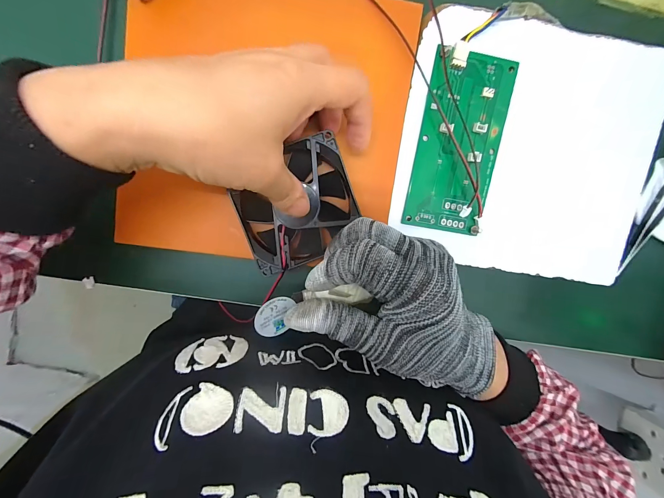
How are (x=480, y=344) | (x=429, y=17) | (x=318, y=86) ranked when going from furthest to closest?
(x=429, y=17)
(x=480, y=344)
(x=318, y=86)

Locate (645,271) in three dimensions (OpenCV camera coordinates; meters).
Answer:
(0.317, 0.023, 0.306)

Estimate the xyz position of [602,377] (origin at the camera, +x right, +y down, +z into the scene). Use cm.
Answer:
(47.5, 22.7, 53.2)

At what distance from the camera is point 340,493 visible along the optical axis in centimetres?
15.5

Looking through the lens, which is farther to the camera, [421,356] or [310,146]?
[310,146]

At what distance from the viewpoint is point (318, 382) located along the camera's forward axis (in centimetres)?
18.4

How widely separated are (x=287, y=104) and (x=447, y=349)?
0.16 metres

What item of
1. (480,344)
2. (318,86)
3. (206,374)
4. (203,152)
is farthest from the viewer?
(480,344)

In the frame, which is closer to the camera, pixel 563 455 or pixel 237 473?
pixel 237 473

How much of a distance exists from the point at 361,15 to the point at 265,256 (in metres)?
0.18

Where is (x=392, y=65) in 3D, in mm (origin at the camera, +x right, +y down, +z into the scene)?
(45, -135, 222)

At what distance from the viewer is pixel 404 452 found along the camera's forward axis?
164mm

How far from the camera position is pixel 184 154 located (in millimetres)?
128

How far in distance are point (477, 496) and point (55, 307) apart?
1363mm

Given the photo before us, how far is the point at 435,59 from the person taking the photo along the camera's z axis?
229mm

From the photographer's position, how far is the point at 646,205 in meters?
0.27

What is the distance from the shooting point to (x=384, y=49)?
0.721ft

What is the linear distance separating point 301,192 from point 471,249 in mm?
306

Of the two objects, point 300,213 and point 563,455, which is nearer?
point 300,213

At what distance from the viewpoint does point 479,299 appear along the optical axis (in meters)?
0.57

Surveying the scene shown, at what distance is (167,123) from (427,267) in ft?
0.45

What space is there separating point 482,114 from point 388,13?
0.331ft

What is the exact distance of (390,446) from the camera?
164 mm
